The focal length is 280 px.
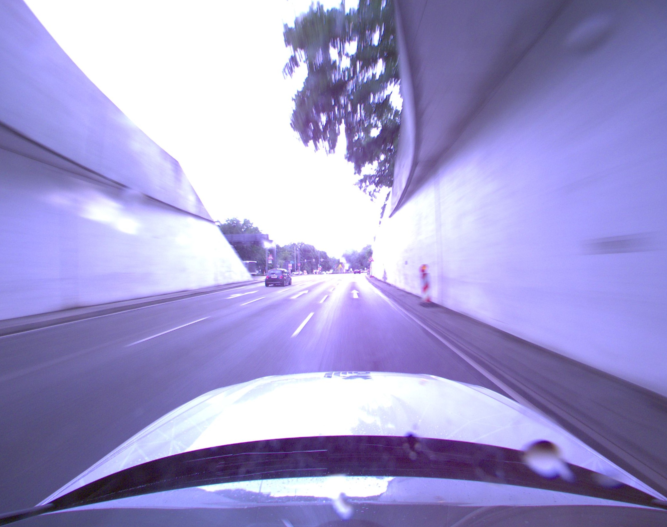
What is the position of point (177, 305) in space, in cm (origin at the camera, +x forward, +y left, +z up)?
(1091, 589, -158)

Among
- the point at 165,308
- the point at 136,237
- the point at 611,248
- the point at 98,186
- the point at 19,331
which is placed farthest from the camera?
the point at 136,237

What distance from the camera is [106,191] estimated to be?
11853 mm

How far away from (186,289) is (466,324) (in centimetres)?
1533

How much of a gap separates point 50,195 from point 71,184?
917 millimetres

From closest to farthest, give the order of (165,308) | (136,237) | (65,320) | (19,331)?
(19,331) → (65,320) → (165,308) → (136,237)

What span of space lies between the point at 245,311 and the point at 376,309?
14.9 feet

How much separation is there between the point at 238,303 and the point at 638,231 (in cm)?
1132

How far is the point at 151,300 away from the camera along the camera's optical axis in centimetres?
1250

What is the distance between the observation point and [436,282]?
33.3 feet

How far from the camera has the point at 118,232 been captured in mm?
12508

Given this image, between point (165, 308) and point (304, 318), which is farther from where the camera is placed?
point (165, 308)

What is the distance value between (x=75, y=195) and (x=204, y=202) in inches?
368

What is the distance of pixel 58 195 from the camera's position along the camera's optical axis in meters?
9.88

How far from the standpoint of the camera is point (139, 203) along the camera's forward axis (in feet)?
45.0

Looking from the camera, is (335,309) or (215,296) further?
(215,296)

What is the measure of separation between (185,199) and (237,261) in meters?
9.68

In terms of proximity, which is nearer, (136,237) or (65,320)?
(65,320)

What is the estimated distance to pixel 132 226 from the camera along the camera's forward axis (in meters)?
13.3

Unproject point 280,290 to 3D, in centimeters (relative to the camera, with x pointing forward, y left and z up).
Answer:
(1759, 323, -170)

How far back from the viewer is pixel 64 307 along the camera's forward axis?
935cm

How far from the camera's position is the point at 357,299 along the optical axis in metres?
13.0

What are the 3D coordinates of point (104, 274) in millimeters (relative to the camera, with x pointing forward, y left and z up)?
(11701, 9192, -436)
